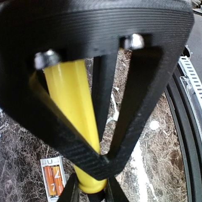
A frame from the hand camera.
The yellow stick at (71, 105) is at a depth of 5.4 cm.
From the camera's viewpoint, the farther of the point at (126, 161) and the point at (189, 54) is the point at (189, 54).
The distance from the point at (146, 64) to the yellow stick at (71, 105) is 3.1 cm.
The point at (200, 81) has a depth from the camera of 30.9 cm.
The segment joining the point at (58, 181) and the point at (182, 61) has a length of 38.4 cm.
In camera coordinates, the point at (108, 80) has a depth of 8.3 cm.
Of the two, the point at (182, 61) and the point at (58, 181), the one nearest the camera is the point at (58, 181).
